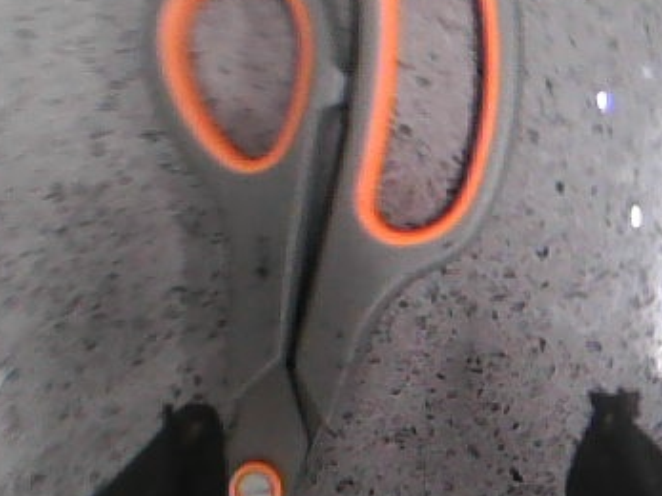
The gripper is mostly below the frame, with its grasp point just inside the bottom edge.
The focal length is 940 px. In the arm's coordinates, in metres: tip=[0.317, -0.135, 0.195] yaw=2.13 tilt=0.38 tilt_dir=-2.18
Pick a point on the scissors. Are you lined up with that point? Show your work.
Scissors: pixel (317, 260)
Where the gripper would land: (448, 365)
Error right in the image ≈ -0.027 m
Error up in the image ≈ 0.021 m
Image right, in the arm's axes = (cos(yaw), sin(yaw)) = (cos(2.13), sin(2.13)) = (-0.531, 0.848)
Image up, in the arm's axes = (-sin(yaw), cos(yaw)) = (-0.848, -0.531)
Move = error right × image right + error up × image up = -0.027 × (-0.531, 0.848) + 0.021 × (-0.848, -0.531) = (-0.003, -0.034) m
Target = tip + move = (0.317, -0.135) + (-0.003, -0.034) = (0.314, -0.169) m
Length of the move = √((-0.003)² + (-0.034)²) = 0.034 m
Lined up (within 0.02 m)? 0.034 ≥ 0.02, so no
